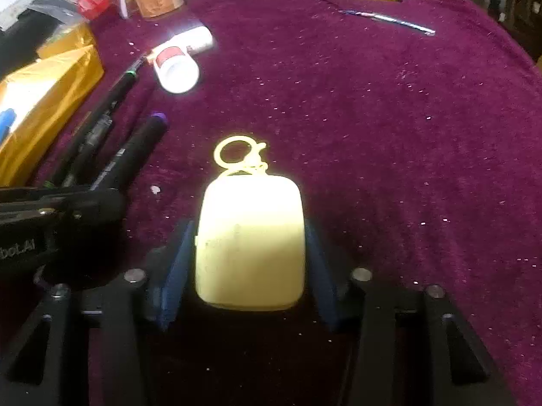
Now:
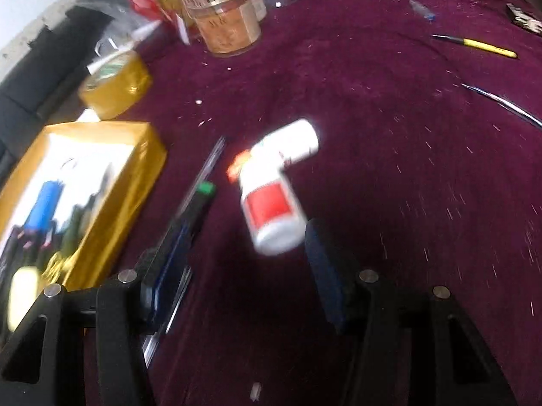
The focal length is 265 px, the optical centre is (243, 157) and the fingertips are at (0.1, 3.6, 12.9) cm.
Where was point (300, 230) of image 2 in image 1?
[191, 67]
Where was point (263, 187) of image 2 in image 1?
[166, 49]
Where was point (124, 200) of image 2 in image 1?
[64, 95]
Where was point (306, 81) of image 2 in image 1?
[212, 21]
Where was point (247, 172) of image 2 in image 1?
[158, 50]
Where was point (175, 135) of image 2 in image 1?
[112, 63]
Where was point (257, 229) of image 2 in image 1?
[160, 68]
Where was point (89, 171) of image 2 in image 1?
[34, 94]
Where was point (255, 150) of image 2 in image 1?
[166, 42]
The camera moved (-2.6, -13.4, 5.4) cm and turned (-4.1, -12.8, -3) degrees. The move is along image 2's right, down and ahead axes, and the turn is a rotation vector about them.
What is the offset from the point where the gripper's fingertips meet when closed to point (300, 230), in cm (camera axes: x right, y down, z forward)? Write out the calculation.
In image 1: (191, 67)
Lens distortion: small
Corrected for the turn = (191, 67) rotated by (4.1, 12.8, 3) degrees = (256, 46)
Disparity in y = 46 - 230 = -184 px
Pixels from centre = 46 - 157 = -111 px
Depth = (focal length × move down - pixels from centre × move ahead) / disparity = (265 × (-13.4) - (-111) × 5.4) / (-184) = (-3551 - (-599.4)) / (-184) = -2951.6 / (-184) = 16.0 cm
Right of the camera ≈ 3.5 cm
Down from the camera ≈ 4.6 cm
From the fingertips = (right, down, depth) - fingertips = (3.5, 4.6, 16.0) - (0.1, 3.6, 12.9) = (3.4, 1.0, 3.1) cm
Would closing now pinch that exact spot? no
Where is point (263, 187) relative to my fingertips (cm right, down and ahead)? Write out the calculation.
In image 1: (166, 49)
Lens distortion: too large to triangulate
Depth ≈ 16.6 cm
Right of the camera = (x - centre x) × depth / focal length = (263 - 243) × 16.6 / 265 = 1.3 cm
Down from the camera = (y - centre y) × depth / focal length = (187 - 157) × 16.6 / 265 = 1.9 cm
From the fingertips = (right, down, depth) - fingertips = (1.3, 1.9, 16.6) - (0.1, 3.6, 12.9) = (1.2, -1.7, 3.7) cm
Would closing now pinch that exact spot? no
